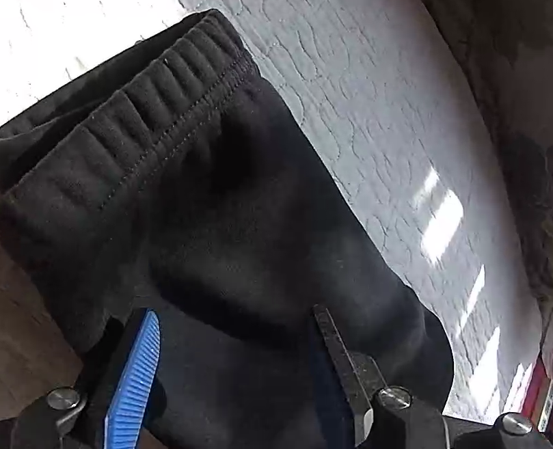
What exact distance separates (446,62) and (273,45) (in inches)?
10.66

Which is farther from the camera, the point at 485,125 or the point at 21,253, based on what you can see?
the point at 485,125

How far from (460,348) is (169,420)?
12.56 inches

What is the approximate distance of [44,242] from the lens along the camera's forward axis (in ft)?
0.31

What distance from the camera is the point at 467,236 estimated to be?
37.4cm

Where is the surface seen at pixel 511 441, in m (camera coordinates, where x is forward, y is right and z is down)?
(0.065, 0.047, 0.042)

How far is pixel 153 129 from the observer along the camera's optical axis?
114mm

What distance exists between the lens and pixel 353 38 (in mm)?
256

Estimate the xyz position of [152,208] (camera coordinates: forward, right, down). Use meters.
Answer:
(0.125, -0.038, -0.005)

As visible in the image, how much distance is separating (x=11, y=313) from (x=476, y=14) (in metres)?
0.48

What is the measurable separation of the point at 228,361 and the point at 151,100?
9.9 centimetres

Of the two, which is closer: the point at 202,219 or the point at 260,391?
the point at 202,219

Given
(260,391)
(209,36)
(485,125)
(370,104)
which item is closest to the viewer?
(209,36)

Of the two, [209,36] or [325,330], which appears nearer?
[325,330]

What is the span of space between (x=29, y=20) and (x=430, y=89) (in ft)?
1.06

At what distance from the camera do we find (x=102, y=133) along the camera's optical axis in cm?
10.3

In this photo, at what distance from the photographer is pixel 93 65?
13.4cm

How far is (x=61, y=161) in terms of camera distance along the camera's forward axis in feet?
0.31

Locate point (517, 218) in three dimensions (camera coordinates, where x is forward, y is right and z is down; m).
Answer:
(0.554, 0.359, -0.006)

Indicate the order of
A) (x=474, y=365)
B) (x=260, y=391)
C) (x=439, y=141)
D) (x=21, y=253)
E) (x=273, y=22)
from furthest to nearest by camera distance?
(x=474, y=365)
(x=439, y=141)
(x=273, y=22)
(x=260, y=391)
(x=21, y=253)

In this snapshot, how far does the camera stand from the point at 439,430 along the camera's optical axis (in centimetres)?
6.8

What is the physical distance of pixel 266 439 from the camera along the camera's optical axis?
0.17 metres

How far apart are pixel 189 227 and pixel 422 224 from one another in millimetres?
215
